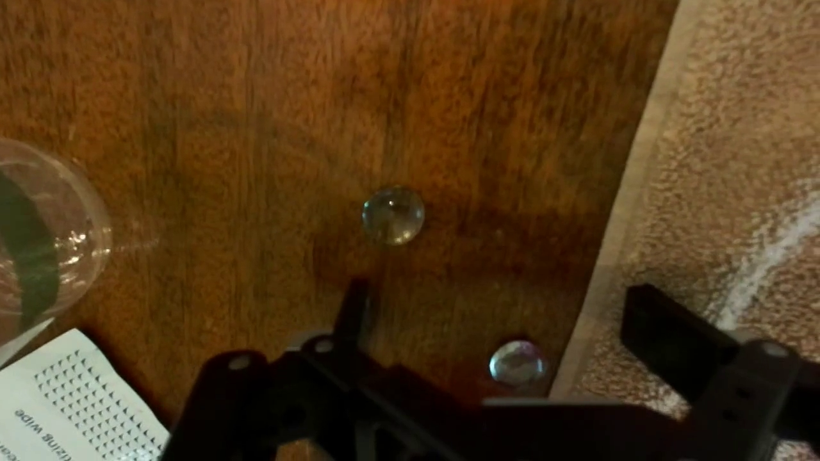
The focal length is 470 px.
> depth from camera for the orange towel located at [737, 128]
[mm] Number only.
136
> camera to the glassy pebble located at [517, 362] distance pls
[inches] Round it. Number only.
6
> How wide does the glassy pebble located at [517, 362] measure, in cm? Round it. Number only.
2
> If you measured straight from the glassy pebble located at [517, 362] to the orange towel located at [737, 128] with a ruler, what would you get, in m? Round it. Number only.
0.10
